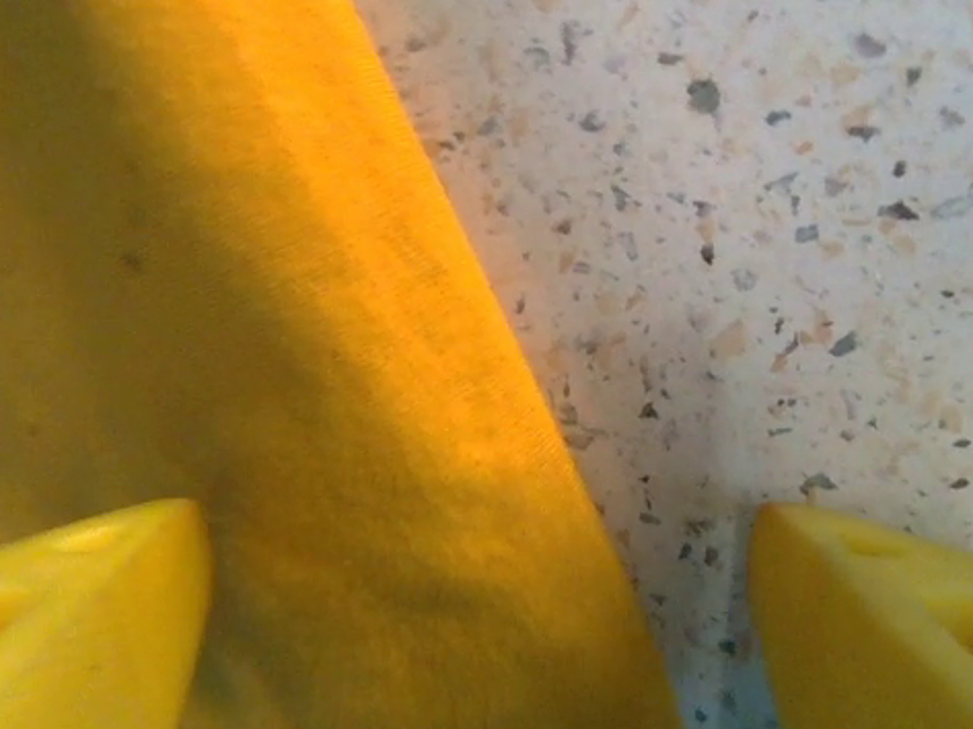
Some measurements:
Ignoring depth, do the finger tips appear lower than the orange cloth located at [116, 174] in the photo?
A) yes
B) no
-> A
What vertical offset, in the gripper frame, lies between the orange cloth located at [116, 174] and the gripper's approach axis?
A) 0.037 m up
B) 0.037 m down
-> A
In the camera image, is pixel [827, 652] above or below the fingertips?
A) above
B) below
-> B
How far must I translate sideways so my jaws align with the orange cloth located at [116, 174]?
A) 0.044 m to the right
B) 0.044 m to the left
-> B
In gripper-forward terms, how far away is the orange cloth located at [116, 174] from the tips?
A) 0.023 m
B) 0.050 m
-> A
